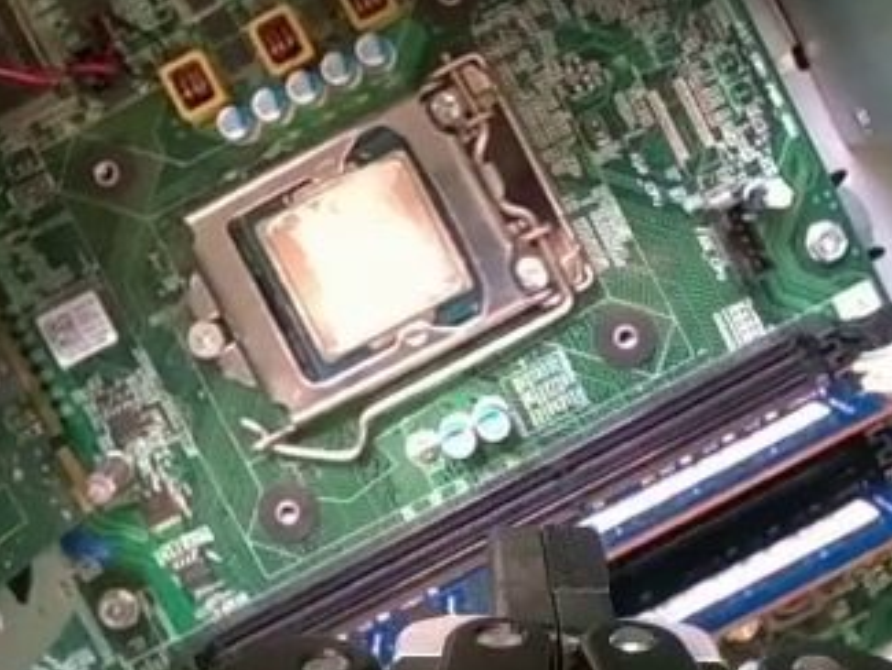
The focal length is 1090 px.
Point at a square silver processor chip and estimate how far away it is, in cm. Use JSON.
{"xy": [366, 259], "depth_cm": 20.7}
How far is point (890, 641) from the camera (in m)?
0.217
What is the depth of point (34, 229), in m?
0.211
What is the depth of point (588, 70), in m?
0.210
